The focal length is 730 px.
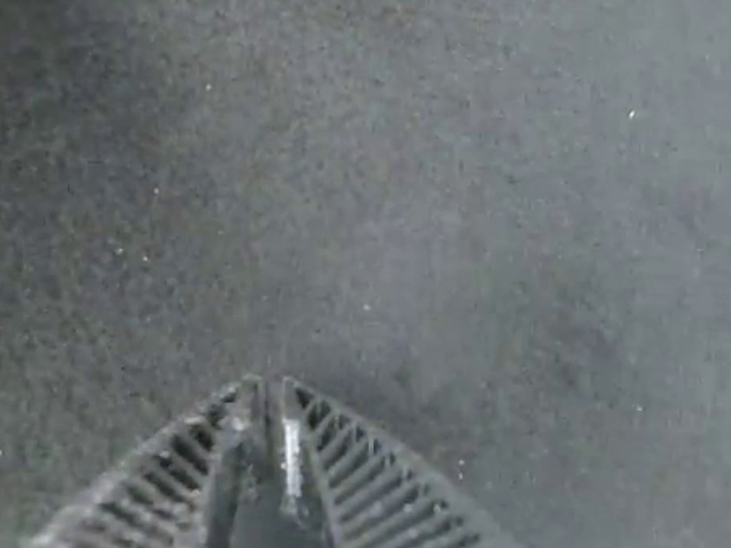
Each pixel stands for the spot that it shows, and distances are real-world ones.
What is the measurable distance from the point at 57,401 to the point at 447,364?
3.29 inches

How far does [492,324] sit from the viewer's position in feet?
0.570

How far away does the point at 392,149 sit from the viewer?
0.175 metres

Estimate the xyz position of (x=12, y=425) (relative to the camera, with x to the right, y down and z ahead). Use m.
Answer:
(-0.067, 0.029, 0.136)

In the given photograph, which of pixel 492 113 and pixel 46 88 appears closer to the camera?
pixel 46 88

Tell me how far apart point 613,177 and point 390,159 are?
0.203ft

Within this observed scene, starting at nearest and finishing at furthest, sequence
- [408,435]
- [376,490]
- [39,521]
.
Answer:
[376,490], [39,521], [408,435]

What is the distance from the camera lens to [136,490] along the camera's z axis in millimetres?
99

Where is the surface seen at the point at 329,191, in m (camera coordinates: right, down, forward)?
(-0.008, -0.019, 0.167)

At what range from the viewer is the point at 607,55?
0.202 metres

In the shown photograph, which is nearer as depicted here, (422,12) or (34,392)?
(34,392)

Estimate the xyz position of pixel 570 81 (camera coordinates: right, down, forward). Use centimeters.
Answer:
(5.3, -5.0, 19.6)

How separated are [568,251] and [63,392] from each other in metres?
0.121

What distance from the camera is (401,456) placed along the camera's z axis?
109mm

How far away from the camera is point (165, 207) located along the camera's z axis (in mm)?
154

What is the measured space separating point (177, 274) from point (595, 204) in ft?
0.351

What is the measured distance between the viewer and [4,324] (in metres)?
0.139

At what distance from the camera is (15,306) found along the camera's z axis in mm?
140

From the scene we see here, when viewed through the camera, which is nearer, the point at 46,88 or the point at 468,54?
the point at 46,88

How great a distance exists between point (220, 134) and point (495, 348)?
7.9 cm

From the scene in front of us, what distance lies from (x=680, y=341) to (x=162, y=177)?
0.133 m

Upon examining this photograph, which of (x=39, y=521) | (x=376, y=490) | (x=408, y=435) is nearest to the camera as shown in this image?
(x=376, y=490)

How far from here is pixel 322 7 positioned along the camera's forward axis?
0.177 m
